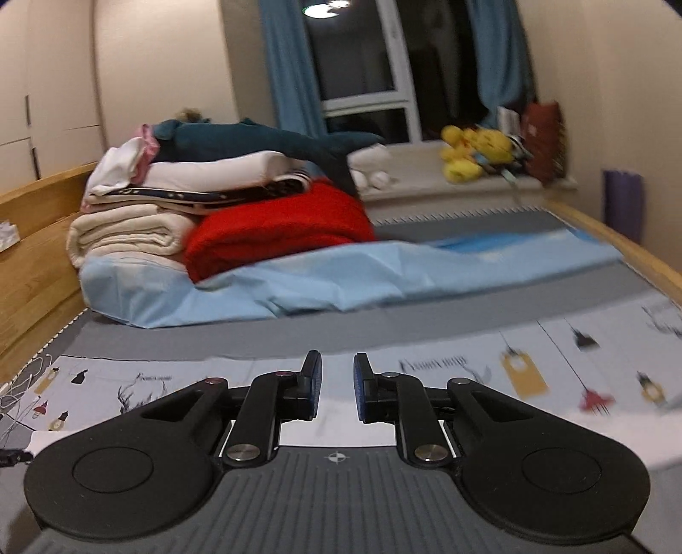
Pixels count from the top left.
Operator: What distance is pixel 338,69 from the camera at? Give it in centimetres.
Robot: 180.6
Operator: Is there a cream folded blanket in this image?
Robot: yes
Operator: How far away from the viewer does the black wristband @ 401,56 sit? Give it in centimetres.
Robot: no black wristband visible
